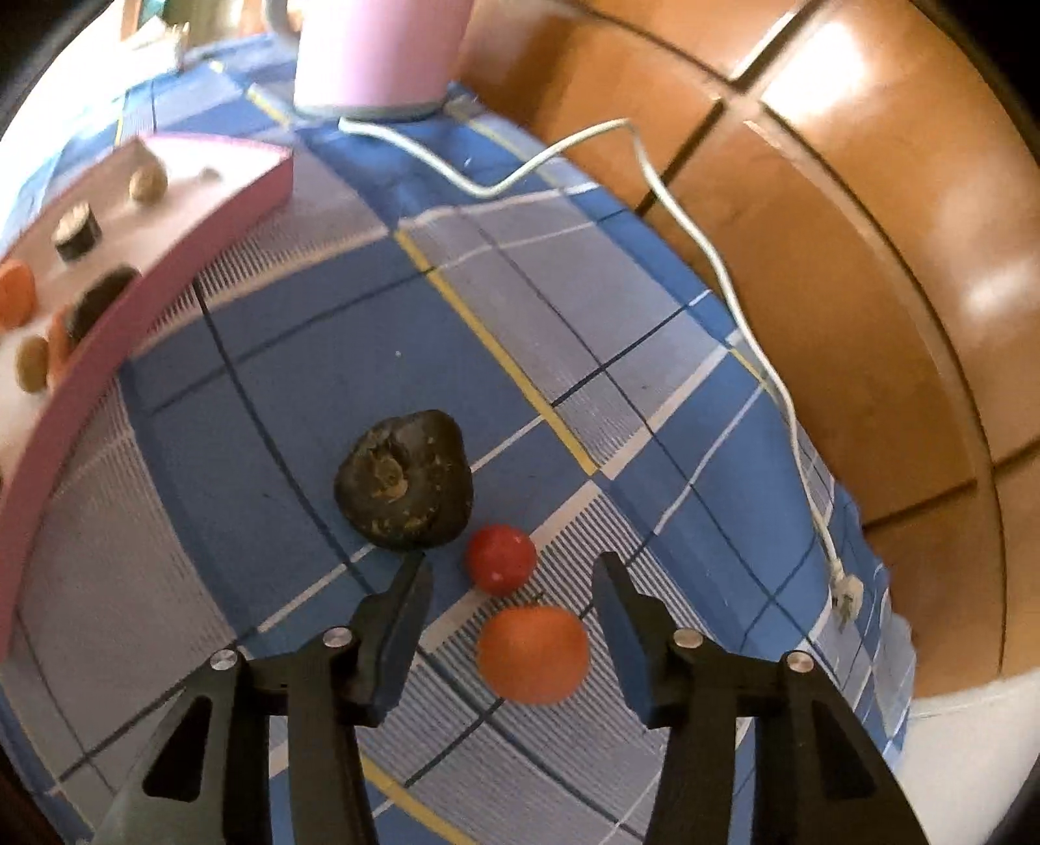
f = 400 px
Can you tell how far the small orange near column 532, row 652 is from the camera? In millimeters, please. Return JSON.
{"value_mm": 111}

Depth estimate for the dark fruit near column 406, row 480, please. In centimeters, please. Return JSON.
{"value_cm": 12.2}

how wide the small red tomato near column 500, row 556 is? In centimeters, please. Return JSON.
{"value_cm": 2.4}

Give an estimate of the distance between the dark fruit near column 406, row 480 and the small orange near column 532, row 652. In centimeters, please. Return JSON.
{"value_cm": 6.6}

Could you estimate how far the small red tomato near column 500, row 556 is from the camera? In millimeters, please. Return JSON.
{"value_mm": 133}

